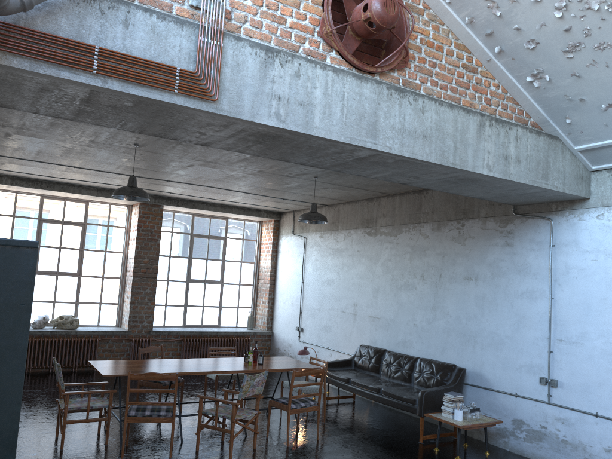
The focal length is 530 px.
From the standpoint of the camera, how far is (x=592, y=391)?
6437mm

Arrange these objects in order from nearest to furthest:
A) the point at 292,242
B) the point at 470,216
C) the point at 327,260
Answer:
1. the point at 470,216
2. the point at 327,260
3. the point at 292,242

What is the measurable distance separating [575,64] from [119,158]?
6.39 m

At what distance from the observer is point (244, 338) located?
1298 cm

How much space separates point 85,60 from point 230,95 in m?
1.08

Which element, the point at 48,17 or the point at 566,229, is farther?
the point at 566,229

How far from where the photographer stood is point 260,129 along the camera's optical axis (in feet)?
14.9

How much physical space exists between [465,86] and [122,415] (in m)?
6.59

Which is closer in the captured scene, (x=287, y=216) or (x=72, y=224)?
(x=72, y=224)

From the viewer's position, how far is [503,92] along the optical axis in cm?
610

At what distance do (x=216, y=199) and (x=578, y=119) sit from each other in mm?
8008

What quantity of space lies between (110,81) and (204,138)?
50.5 inches

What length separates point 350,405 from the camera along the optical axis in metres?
9.48

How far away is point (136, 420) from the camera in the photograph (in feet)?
20.3

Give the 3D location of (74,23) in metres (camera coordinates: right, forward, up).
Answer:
(-1.58, 3.62, 1.41)

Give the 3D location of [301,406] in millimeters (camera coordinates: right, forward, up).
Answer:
(-60, 7113, -2378)

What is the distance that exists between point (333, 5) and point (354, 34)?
1.28 feet

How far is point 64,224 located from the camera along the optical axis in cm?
1190

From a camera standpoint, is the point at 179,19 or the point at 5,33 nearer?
the point at 5,33

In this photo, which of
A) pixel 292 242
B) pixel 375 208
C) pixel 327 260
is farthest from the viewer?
pixel 292 242

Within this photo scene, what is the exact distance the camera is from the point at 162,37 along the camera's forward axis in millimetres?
3941

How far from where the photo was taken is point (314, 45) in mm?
4768

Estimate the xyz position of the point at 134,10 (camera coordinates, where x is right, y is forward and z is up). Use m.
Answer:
(-1.24, 3.84, 1.59)
